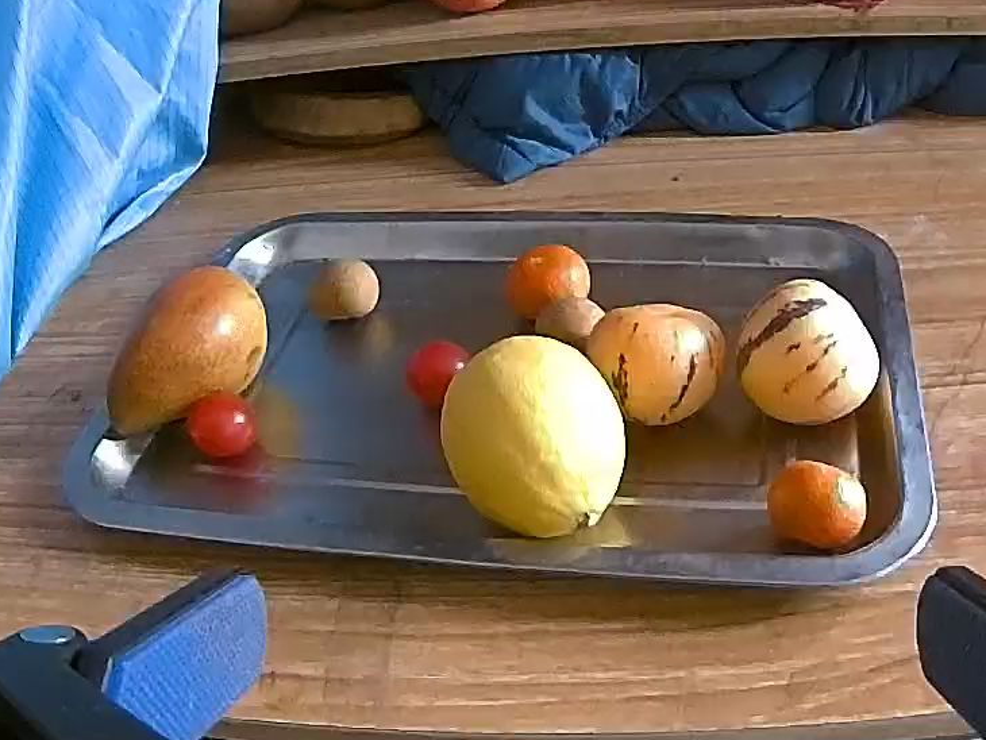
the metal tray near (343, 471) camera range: 35.1 centimeters
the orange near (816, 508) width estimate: 3.0 centimeters
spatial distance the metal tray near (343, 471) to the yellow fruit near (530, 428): 9.3 centimeters
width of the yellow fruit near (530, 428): 5.4 centimeters
